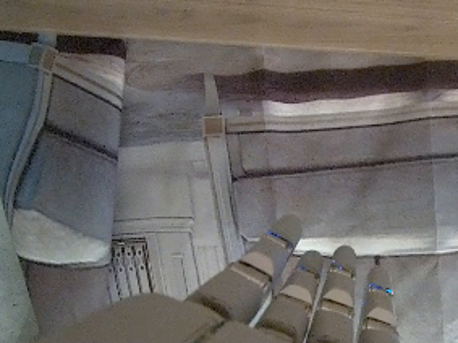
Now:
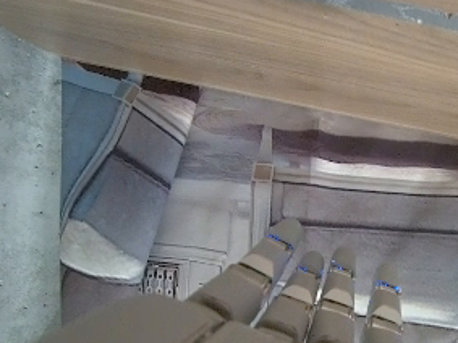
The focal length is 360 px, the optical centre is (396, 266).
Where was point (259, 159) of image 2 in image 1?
[207, 112]
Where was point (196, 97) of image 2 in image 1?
[123, 53]
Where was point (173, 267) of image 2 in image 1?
[141, 242]
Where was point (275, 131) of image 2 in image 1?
[219, 78]
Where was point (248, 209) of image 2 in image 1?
[206, 168]
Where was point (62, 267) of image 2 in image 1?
[21, 262]
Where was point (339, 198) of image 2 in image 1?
[299, 141]
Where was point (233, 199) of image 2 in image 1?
[188, 160]
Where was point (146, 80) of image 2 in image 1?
[60, 40]
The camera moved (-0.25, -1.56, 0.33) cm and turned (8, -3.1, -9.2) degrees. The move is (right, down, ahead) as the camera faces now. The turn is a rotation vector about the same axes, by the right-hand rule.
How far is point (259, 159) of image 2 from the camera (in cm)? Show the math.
Same point in image 1: (207, 112)
Lens distortion: small, but non-square pixels can throw off triangulation
Depth by eye ≈ 51.5 cm
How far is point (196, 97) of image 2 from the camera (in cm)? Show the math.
Same point in image 1: (123, 53)
Lens distortion: small, but non-square pixels can throw off triangulation
Depth by eye ≈ 50.3 cm
